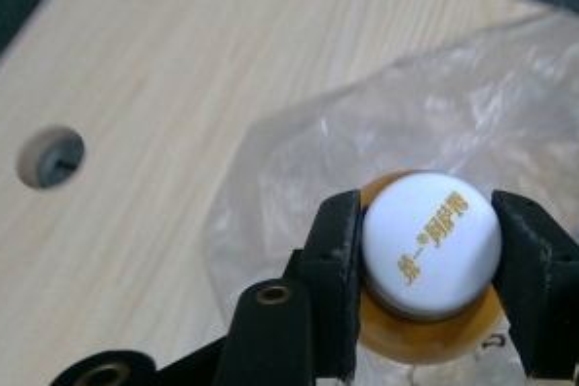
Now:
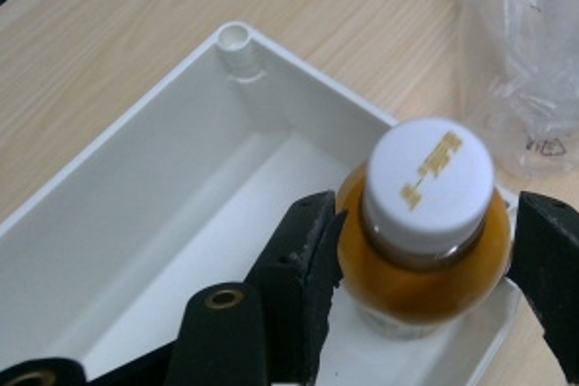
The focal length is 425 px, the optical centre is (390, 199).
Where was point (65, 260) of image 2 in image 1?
out of view
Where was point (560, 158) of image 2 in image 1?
out of view
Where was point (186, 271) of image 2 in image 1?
out of view
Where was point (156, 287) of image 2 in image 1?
out of view
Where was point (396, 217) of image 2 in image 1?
moved
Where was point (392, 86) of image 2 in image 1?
out of view
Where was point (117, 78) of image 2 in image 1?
out of view
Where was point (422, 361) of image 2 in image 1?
out of view
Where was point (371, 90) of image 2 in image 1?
out of view
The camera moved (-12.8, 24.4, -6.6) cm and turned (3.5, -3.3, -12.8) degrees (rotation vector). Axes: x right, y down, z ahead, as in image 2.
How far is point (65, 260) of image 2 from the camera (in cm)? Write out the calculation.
In image 1: out of view, so can't triangulate
Estimated depth ≈ 21.4 cm
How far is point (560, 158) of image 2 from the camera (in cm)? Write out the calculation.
In image 1: out of view, so can't triangulate
Estimated depth ≈ 27.9 cm
